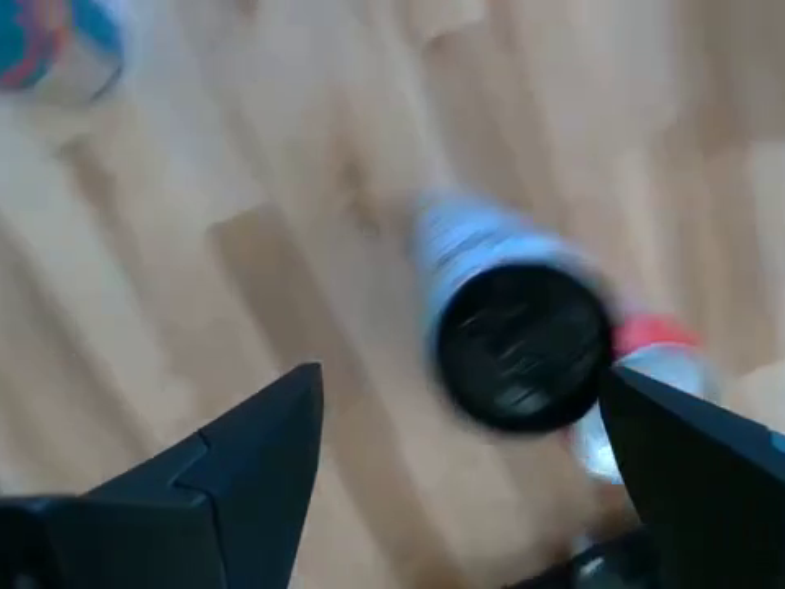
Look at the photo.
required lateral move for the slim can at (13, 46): left
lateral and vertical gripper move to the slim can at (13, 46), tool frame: 0.142 m left and 0.072 m up
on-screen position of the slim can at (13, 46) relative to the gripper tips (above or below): above
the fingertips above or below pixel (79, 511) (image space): above
